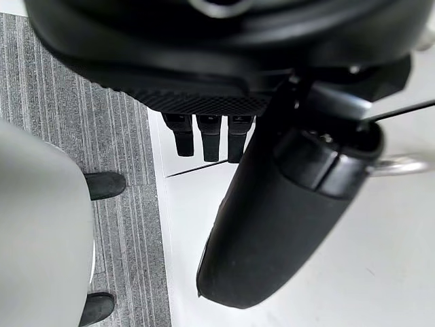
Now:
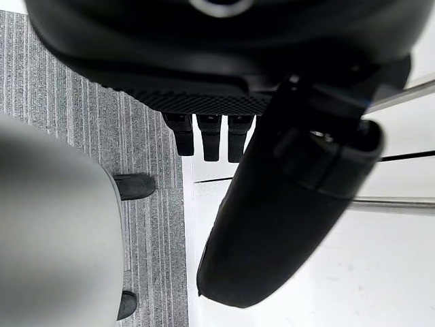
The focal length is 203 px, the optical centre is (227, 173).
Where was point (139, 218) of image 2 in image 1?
[111, 217]
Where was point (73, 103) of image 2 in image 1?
[28, 100]
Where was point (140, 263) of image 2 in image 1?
[115, 264]
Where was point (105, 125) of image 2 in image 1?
[65, 122]
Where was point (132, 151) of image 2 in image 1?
[97, 148]
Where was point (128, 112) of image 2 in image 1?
[91, 108]
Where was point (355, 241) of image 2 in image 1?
hidden
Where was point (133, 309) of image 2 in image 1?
[111, 310]
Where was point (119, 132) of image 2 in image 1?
[81, 129]
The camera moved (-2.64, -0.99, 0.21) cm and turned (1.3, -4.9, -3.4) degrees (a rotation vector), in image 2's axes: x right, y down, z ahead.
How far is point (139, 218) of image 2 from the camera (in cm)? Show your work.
In image 1: (111, 217)
Lens distortion: small
With the camera's turn undone = (111, 217) rotated by (-1.3, 4.9, 3.4) degrees = (130, 214)
Shift in x = 130 − 139 = -9 px, too small to triangulate
Depth ≈ 54.8 cm
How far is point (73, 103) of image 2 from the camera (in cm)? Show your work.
In image 1: (28, 100)
Lens distortion: small
With the camera's turn undone = (28, 100) rotated by (-1.3, 4.9, 3.4) degrees = (65, 100)
Shift in x = 65 − 73 = -8 px, too small to triangulate
Depth ≈ 49.8 cm
